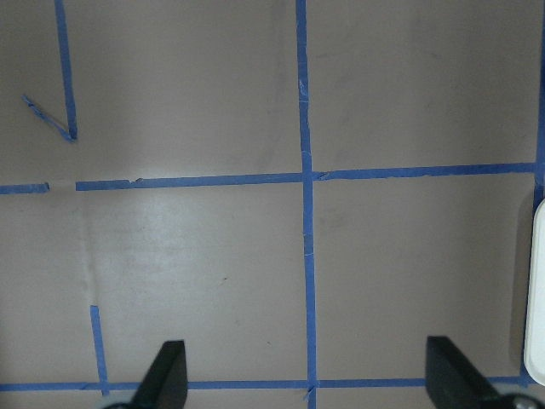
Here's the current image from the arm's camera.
How far is the spot at [253, 297] located from the spot at [232, 152] in meters? -> ~0.160 meters
Tell me the distance from the viewpoint to the spot at [346, 176]. (Unit: meters) -> ~0.409 meters
Estimate how far from the lens the spot at [276, 198] is. (Unit: meters) -> ~0.416 meters
What's the 3D distance the spot at [276, 198] to the spot at [133, 366] in meters? -> ~0.257 meters
What distance is the spot at [133, 366] from the camera at in meters? -> ~0.455 meters
